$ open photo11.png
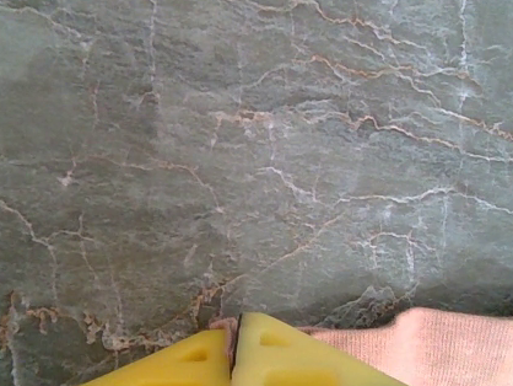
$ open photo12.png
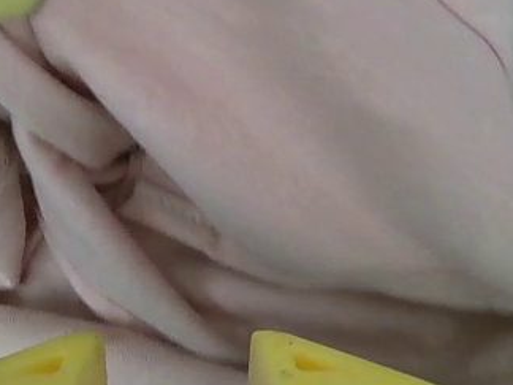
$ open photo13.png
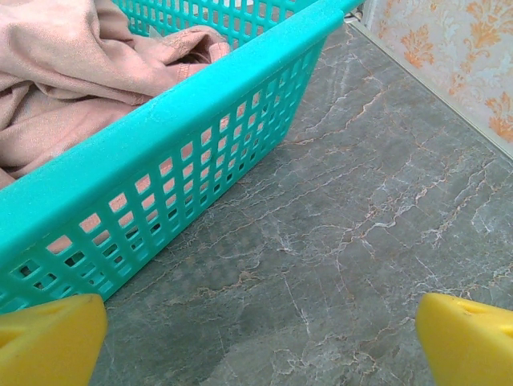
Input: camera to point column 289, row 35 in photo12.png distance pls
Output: 0.115 meters.
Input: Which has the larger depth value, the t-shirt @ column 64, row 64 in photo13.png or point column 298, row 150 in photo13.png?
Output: Point column 298, row 150 in photo13.png.
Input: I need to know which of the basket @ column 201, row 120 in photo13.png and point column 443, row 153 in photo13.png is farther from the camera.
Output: Point column 443, row 153 in photo13.png.
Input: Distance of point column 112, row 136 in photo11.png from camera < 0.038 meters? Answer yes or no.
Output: No.
